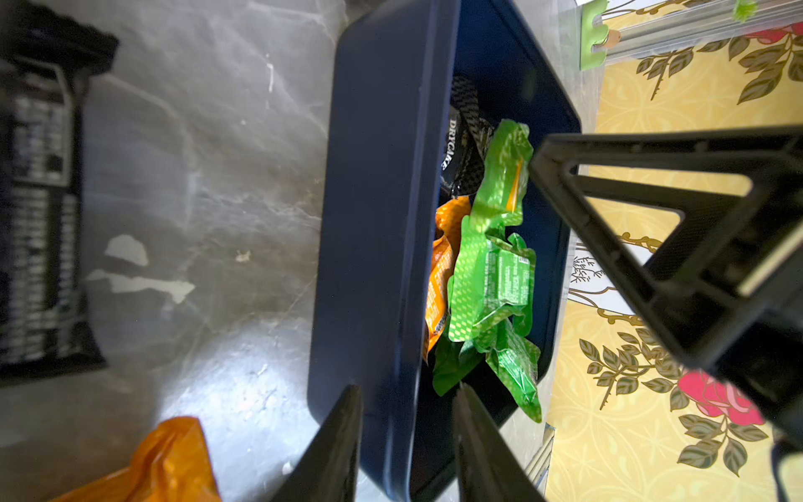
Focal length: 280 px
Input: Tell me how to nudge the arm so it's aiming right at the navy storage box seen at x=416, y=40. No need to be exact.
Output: 4 mm to the right / 101 mm up
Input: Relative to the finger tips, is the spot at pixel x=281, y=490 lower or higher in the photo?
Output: lower
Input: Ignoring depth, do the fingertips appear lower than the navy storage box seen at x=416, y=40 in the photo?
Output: yes
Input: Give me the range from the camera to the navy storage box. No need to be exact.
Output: 87 mm
